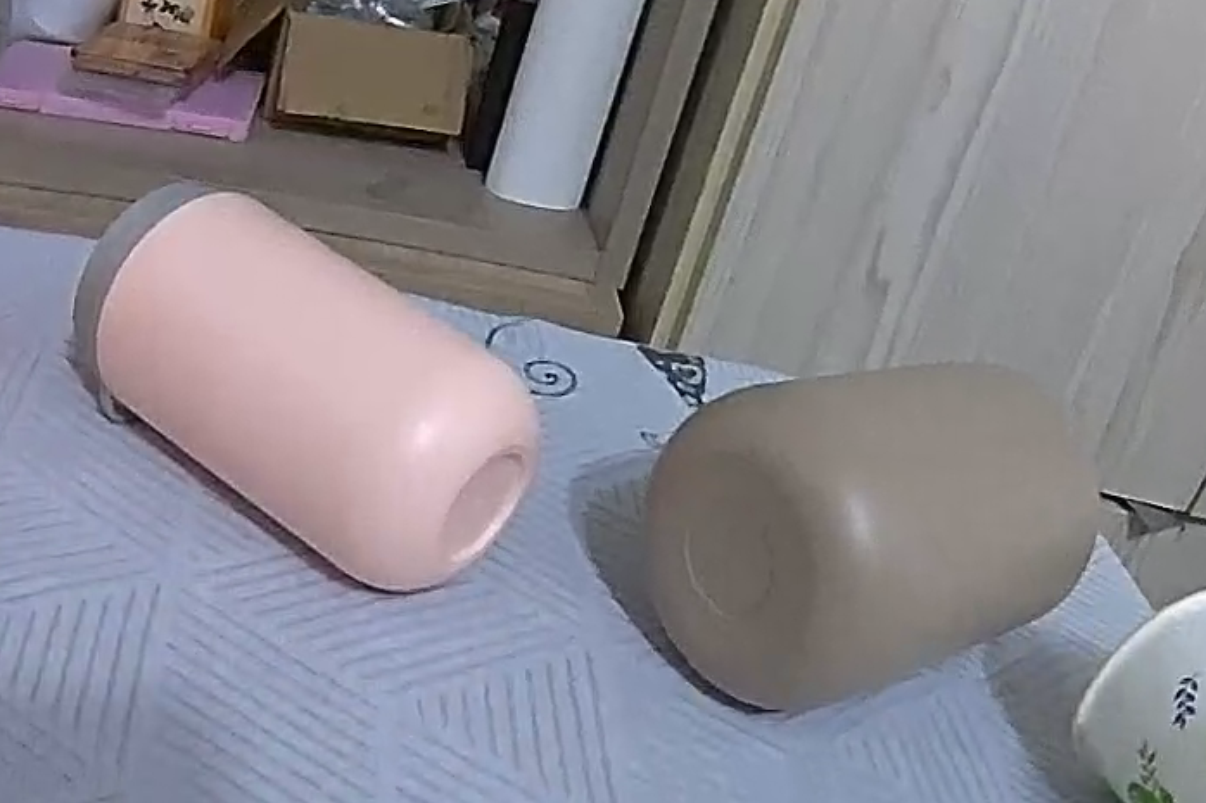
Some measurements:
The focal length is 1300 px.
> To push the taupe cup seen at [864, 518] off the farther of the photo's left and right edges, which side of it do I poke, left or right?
right
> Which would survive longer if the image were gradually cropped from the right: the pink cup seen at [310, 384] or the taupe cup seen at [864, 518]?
the pink cup
